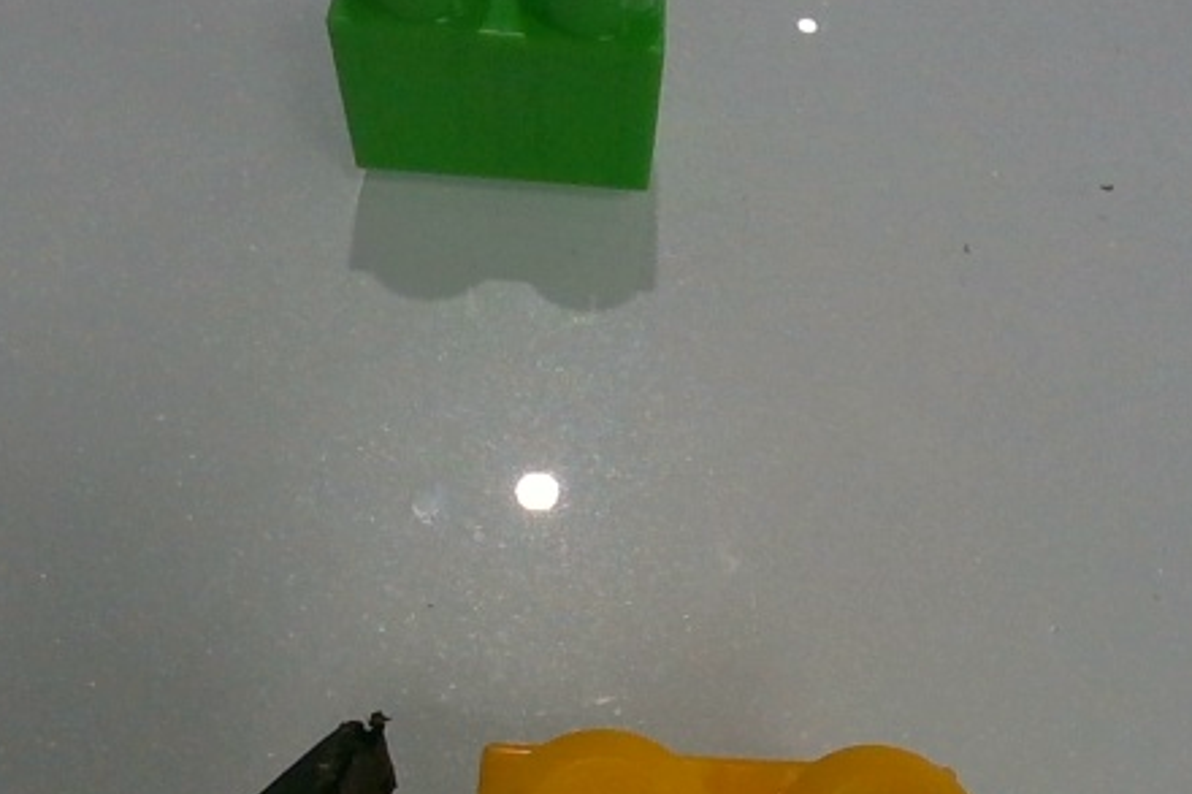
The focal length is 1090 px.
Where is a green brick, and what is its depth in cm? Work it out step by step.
Location: (494, 55)
Edges: (331, 3), (663, 28)
Size in pixels = sqrt((663 - 331)^2 + (28 - 3)^2) = 333 px
Actual size: about 6.2 cm
Distance = focal length * actual size / size in pixels = 1090 * 6.2 / 333 = 20.3 cm
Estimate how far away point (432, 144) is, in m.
0.227
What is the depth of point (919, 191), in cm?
25.5
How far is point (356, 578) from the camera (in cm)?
19.2
